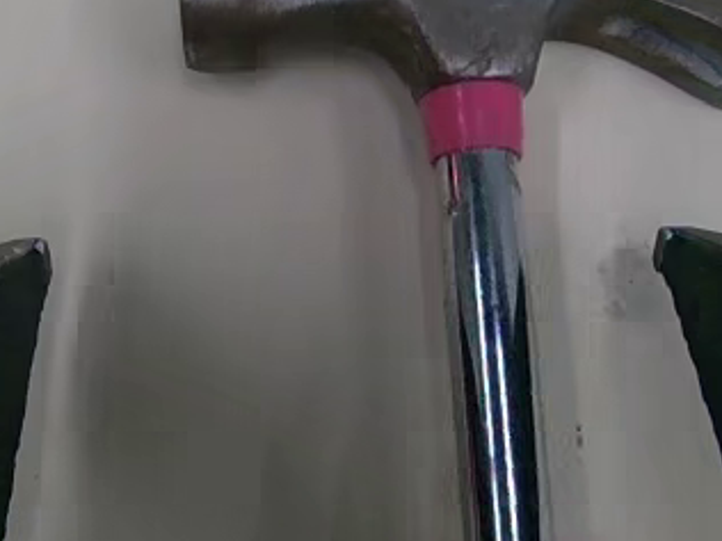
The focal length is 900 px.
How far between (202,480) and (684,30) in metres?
0.08

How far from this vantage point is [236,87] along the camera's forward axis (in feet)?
0.38

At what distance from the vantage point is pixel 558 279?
0.12 metres

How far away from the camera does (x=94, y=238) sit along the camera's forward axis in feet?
0.36

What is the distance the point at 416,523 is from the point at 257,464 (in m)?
0.02

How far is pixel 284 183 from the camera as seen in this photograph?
0.11 m

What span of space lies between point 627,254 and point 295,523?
0.172 ft

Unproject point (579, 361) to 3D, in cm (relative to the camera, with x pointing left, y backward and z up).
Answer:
(-2.6, -11.3, -1.1)

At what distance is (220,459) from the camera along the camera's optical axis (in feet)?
0.35

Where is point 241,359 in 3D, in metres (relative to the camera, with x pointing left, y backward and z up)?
(0.015, -0.109, -0.011)

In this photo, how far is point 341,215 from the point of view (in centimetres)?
11.3

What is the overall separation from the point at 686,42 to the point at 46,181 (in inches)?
3.33

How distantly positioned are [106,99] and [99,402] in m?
0.04

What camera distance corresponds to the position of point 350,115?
116 mm

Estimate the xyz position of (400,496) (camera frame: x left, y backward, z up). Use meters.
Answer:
(-0.004, -0.108, -0.026)

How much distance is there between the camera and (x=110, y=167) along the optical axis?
0.11m

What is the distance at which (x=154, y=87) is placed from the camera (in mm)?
114

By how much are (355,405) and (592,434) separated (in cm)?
2.8
